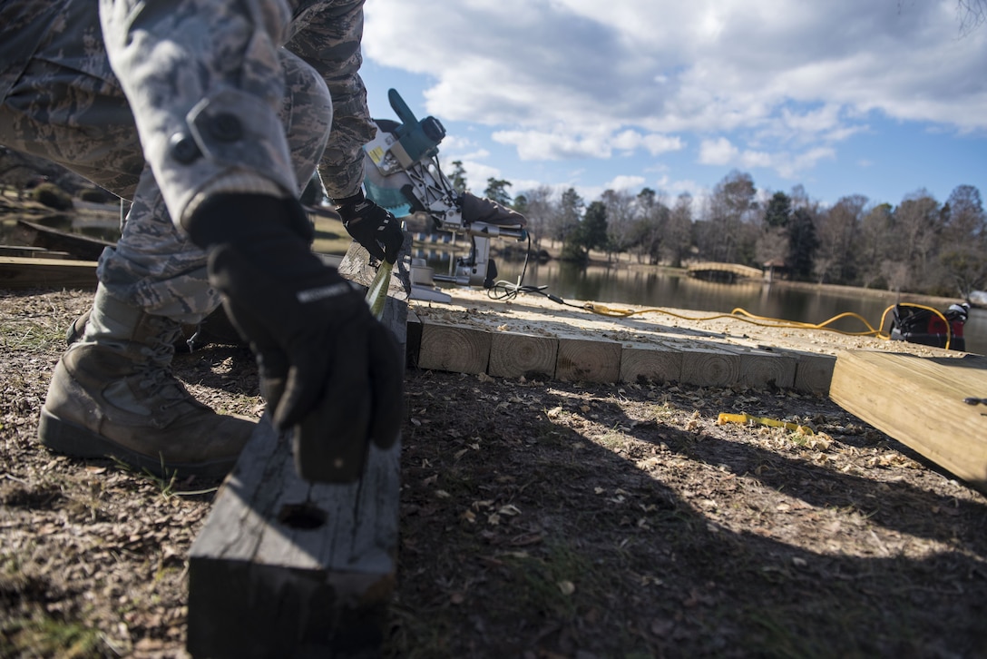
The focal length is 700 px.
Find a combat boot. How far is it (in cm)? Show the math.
Position in the image: (134, 399)
Endpoints: (67, 349), (229, 468)
Size in pixels = sqrt((229 - 67)^2 + (468 - 349)^2) = 201 px
True size: about 24.0 cm
Distance = focal length * true size / size in pixels = 700 * 24.0 / 201 = 83.6 cm
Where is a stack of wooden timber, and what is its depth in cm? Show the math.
Position in the image: (626, 344)
Endpoints: (408, 332), (957, 356)
Size in pixels = sqrt((957 - 408)^2 + (356 - 332)^2) = 550 px
True size: about 106.9 cm
Distance = focal length * true size / size in pixels = 700 * 106.9 / 550 = 136.1 cm
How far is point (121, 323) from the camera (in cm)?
81.2
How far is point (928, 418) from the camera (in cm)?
86.0
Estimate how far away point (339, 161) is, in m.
1.189
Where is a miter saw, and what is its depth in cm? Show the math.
Position in the image: (434, 191)
Endpoints: (374, 121), (494, 279)
Size in pixels = sqrt((494 - 374)^2 + (279 - 121)^2) = 198 px
True size: about 60.0 cm
Distance = focal length * true size / size in pixels = 700 * 60.0 / 198 = 212.1 cm
